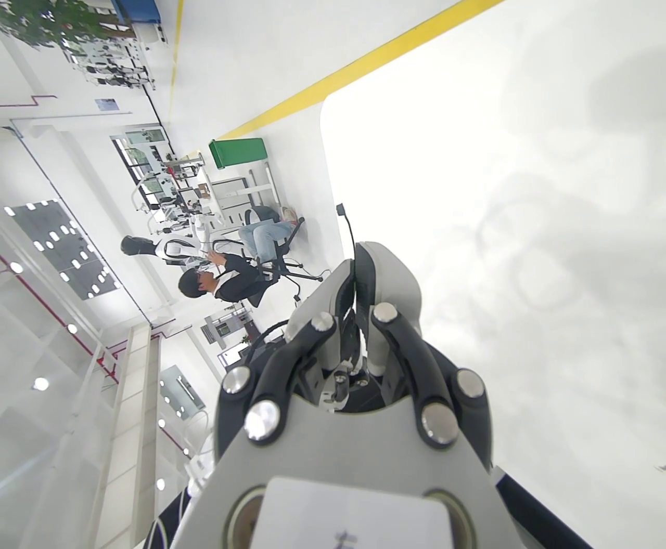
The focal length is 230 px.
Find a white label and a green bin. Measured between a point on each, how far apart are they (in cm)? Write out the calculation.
White label: pixel (302, 513), depth: about 4.4 cm
Green bin: pixel (230, 151), depth: about 217.3 cm
Offset across the image: about 154.5 cm
Depth offset = 217.3 - 4.4 = 212.9 cm
Distance = sqrt(offset across the image^2 + depth offset^2) = sqrt(154.5^2 + 212.9^2) = 263.1 cm
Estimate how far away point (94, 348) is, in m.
4.849
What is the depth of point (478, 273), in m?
0.276
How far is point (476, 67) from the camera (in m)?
0.204
